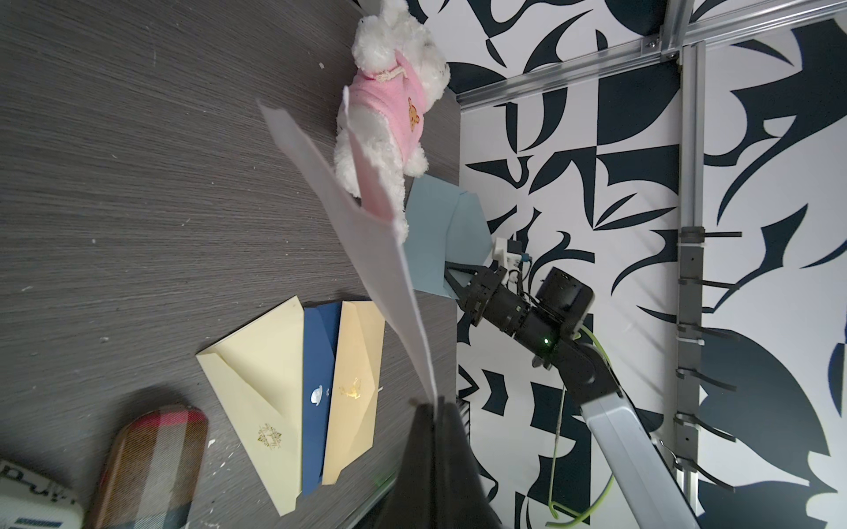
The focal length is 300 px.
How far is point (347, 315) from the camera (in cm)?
40.1
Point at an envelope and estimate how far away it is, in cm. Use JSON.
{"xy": [357, 359], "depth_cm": 39.9}
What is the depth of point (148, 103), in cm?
24.5
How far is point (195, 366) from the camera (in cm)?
27.5
